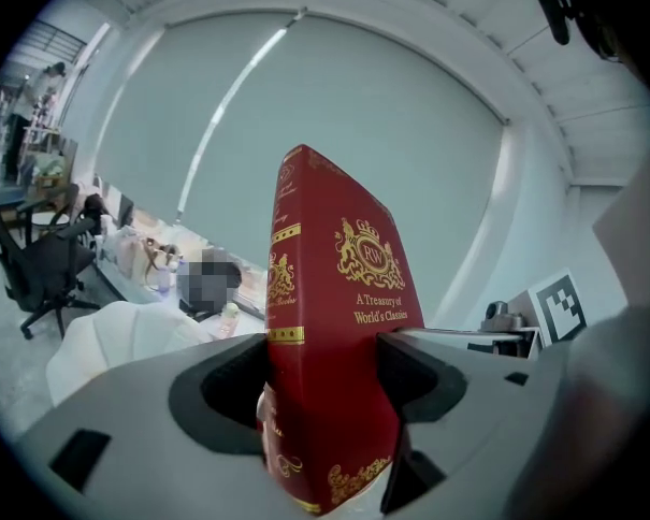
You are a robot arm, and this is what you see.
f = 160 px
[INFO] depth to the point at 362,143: 701 millimeters
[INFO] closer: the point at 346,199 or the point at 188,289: The point at 346,199
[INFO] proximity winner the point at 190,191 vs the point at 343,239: The point at 343,239
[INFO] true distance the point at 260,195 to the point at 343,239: 801 millimeters
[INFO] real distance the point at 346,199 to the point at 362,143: 814 millimeters
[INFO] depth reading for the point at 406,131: 681 millimeters
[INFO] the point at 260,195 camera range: 757 millimeters
